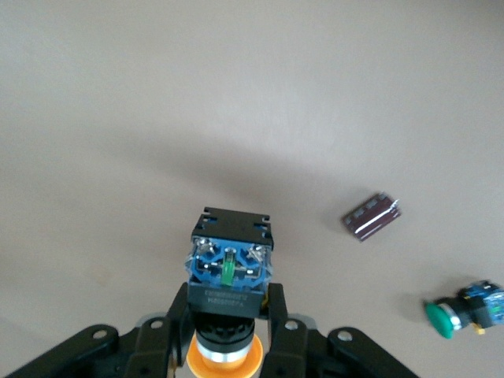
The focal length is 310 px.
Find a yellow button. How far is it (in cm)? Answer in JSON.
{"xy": [230, 264], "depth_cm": 13.4}
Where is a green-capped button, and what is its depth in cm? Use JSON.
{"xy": [465, 309], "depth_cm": 32.8}
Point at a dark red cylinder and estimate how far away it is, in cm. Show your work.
Location: (372, 218)
Edges: (348, 231), (395, 199)
Apparent size = sqrt((395 - 348)**2 + (231 - 199)**2) = 57 px
True size ~ 5.8 cm
Distance = focal length * true size / apparent size = 310 * 5.8 / 57 = 31.5 cm
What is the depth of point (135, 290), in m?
0.362
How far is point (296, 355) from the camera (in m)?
0.094
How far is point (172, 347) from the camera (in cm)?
11.0
